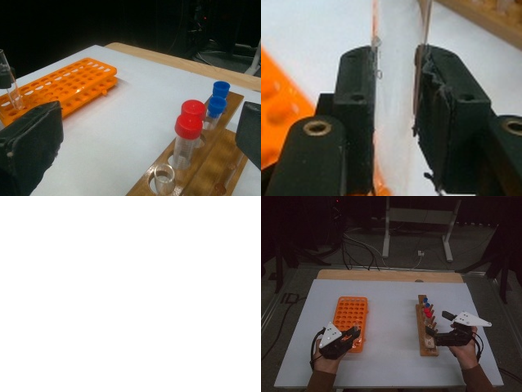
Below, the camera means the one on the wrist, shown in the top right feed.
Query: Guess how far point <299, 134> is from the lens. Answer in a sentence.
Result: The range from the camera to point <299, 134> is 6.9 centimeters.
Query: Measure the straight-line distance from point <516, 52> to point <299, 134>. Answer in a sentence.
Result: The direct distance between point <516, 52> and point <299, 134> works out to 30.4 centimeters.
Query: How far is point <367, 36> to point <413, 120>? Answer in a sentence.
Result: Going straight from point <367, 36> to point <413, 120> covers 24.6 centimeters.
